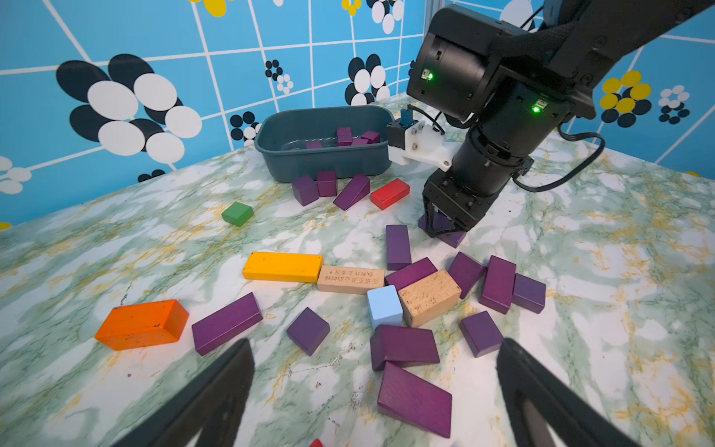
If this photo were mirrored horizontally, would the small purple cube at (309, 329) appear to the right or left of the tan block at (430, 295)?
Options: right | left
right
In a left-right mirrored copy of the photo, which side of the small purple cube at (309, 329) is the orange block at (145, 325) on, right or left?
Options: left | right
right
If a zoomed-in crop is centered on the tan block at (430, 295) and I want it on the orange block at (145, 325) instead, which way do I slide the crop, right or left?
Options: right | left
left
